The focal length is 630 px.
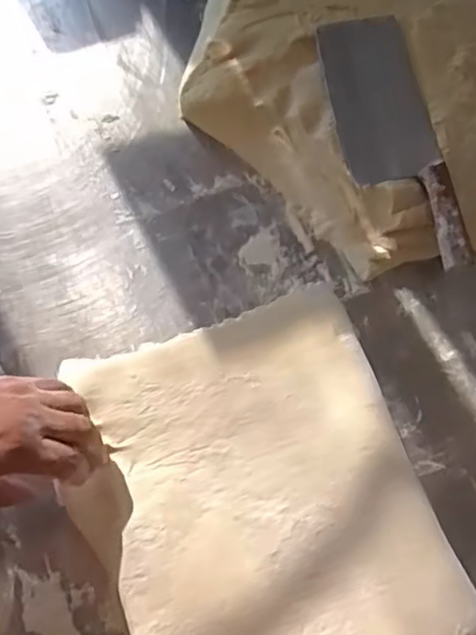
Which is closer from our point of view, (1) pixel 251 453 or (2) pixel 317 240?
(1) pixel 251 453

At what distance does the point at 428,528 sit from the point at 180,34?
0.674m

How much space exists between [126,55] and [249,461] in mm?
542

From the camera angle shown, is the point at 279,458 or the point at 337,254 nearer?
the point at 279,458

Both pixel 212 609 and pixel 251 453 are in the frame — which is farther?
pixel 251 453

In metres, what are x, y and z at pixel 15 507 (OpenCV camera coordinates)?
(-0.197, 0.167, 0.586)

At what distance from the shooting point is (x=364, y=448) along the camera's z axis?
1.800 ft

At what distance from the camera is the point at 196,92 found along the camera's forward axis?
2.357 ft

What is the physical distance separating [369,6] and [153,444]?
0.572 meters

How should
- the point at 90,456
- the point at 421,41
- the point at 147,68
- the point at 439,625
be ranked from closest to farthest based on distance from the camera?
the point at 439,625
the point at 90,456
the point at 421,41
the point at 147,68

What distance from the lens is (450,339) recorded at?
64.9 centimetres

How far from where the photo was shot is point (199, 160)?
0.731 meters

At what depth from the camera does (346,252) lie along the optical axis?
0.680 m

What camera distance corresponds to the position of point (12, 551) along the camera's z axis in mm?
570

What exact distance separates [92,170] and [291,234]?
0.789 feet

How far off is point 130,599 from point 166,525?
0.058 m

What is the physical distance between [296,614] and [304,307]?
0.258m

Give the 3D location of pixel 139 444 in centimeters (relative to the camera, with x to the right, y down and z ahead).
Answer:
(-8.5, 10.9, 56.2)

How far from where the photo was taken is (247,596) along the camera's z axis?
1.682 ft

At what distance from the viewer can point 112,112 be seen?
749 mm

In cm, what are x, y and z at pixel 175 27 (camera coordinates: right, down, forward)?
(-8.6, -39.2, 83.0)

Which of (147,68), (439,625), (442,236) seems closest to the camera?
(439,625)

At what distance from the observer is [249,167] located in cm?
72.8
